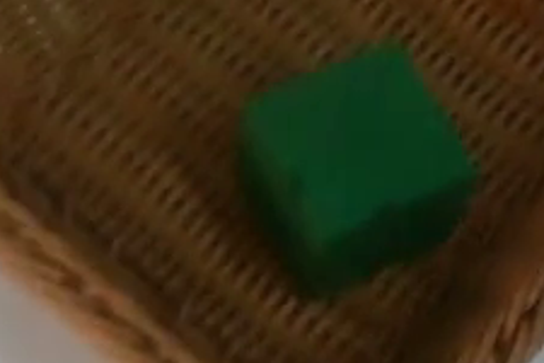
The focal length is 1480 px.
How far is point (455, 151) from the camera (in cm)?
40.9
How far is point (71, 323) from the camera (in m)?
0.37
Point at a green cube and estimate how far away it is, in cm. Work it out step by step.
Pixel: (354, 160)
Endpoints: (254, 213), (450, 124)
Span in the image = sqrt((450 - 254)**2 + (213 - 124)**2) = 215 px
Real span ~ 6.3 cm
Distance = focal length * real span / span in the image = 1480 * 6.3 / 215 = 43.4 cm
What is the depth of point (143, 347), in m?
0.37
